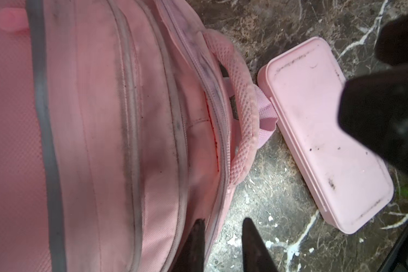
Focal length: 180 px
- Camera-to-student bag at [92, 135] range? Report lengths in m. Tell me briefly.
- The depth is 0.123 metres.
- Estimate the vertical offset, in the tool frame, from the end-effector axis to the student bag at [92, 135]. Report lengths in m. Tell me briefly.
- About 0.026 metres up.
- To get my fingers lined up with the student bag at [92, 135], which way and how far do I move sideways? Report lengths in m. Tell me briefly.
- About 0.085 metres to the left, I think.
